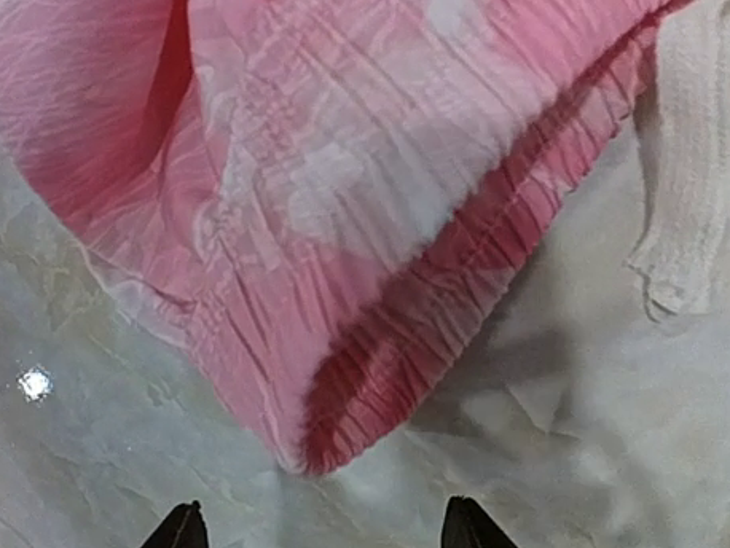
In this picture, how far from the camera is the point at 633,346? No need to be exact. 12 centimeters.
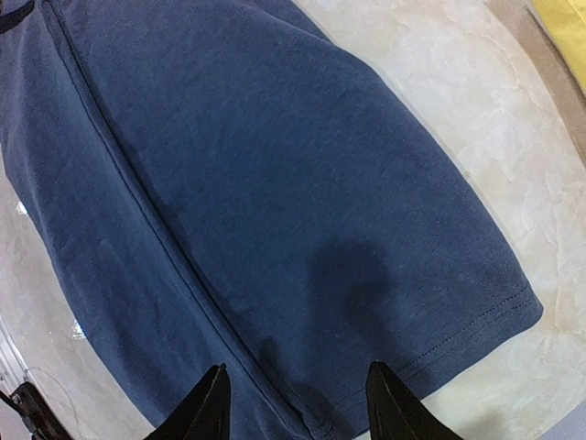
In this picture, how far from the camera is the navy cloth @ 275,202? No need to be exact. 15 centimeters.
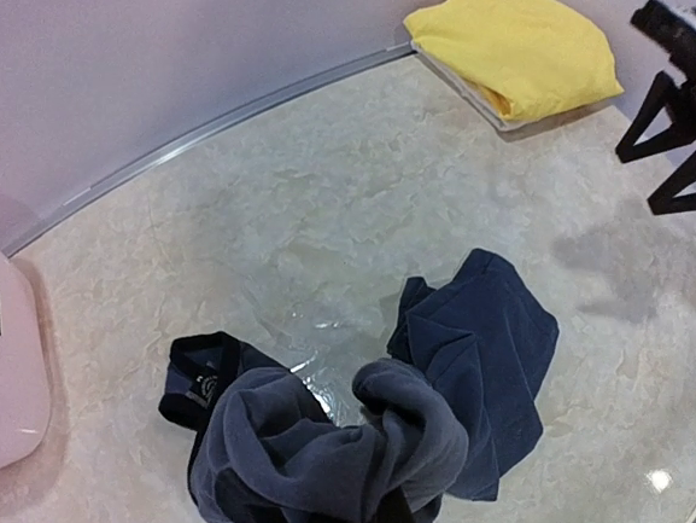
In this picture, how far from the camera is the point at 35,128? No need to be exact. 36 centimeters.
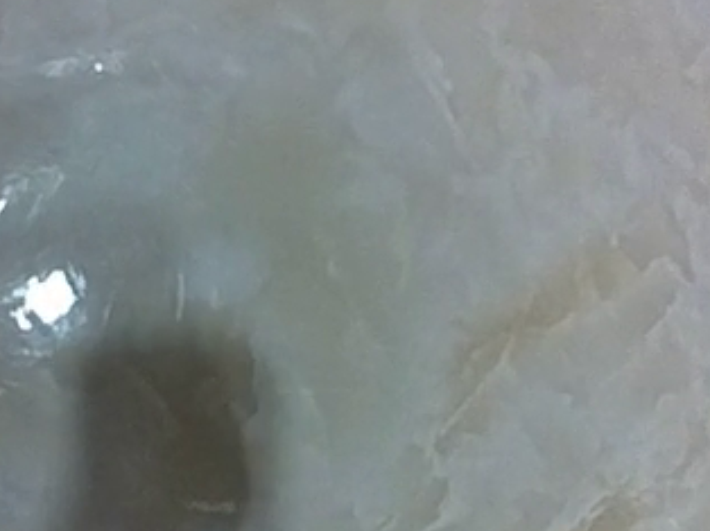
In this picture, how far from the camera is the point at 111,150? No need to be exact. 14 centimeters.
